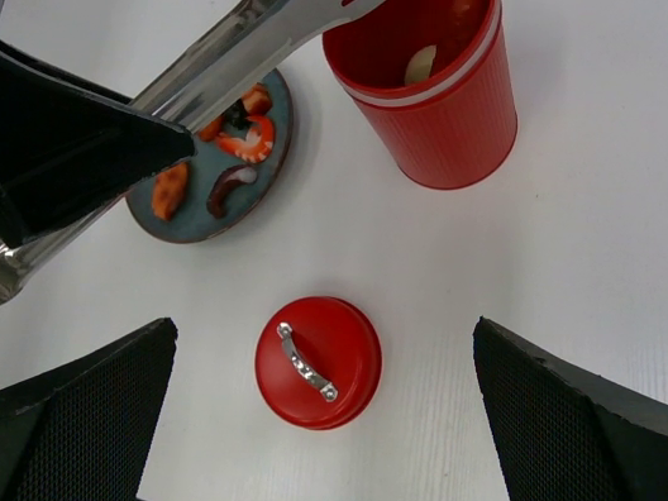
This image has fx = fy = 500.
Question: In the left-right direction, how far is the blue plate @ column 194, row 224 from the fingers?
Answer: left 0.132 m

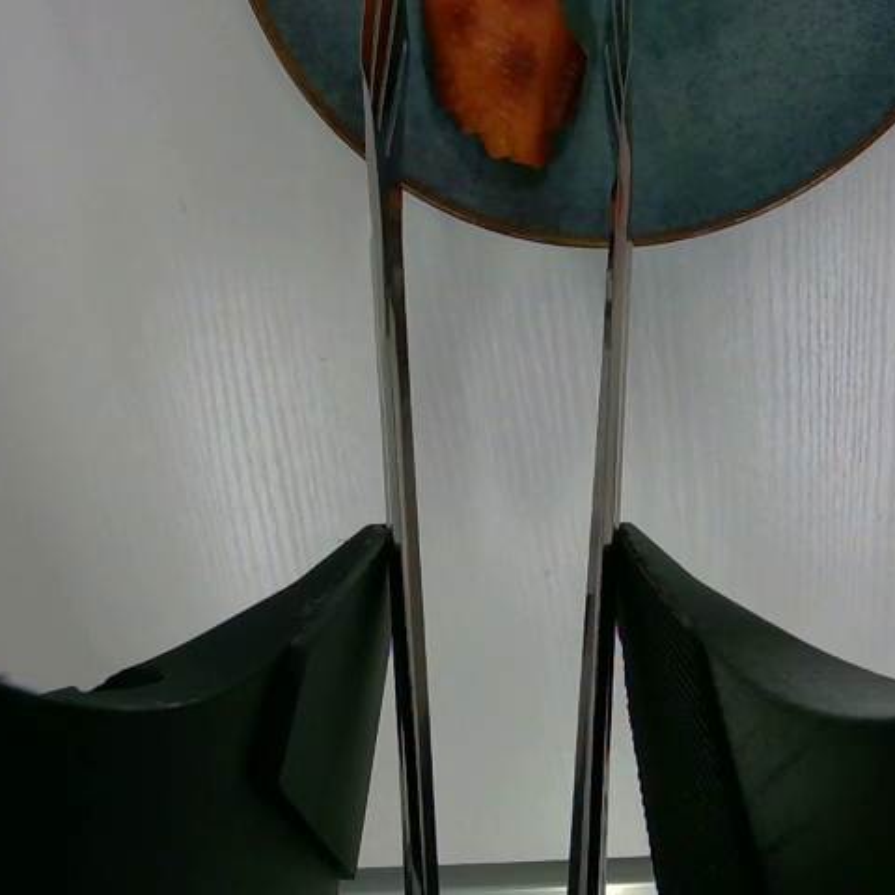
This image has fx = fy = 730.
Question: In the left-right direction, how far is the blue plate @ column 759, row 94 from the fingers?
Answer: right 0.073 m

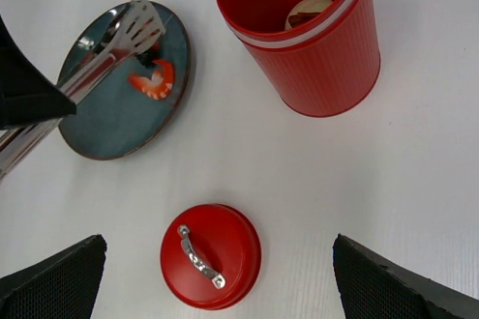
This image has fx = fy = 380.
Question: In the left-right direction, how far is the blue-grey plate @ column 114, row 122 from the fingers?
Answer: left 0.136 m

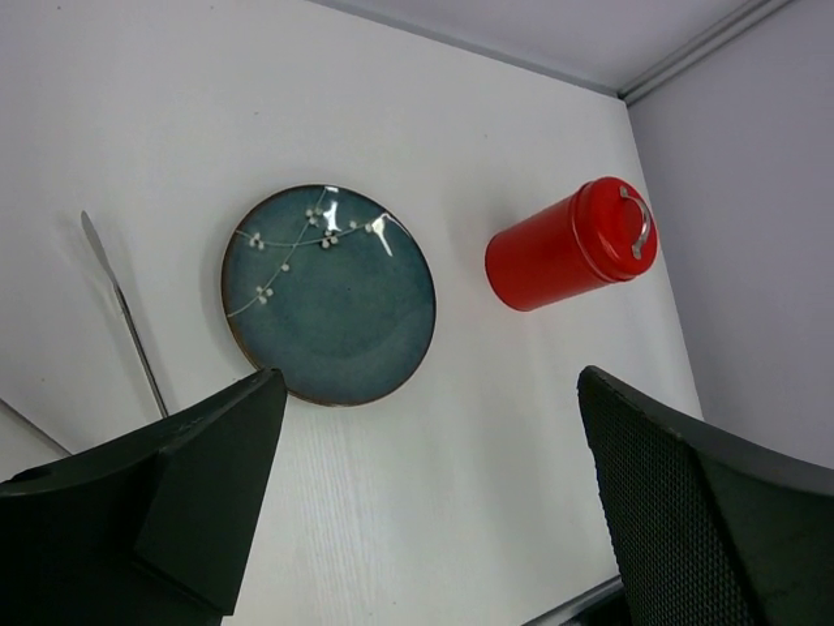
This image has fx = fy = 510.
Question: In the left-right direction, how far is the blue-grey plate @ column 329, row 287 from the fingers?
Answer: left 0.094 m

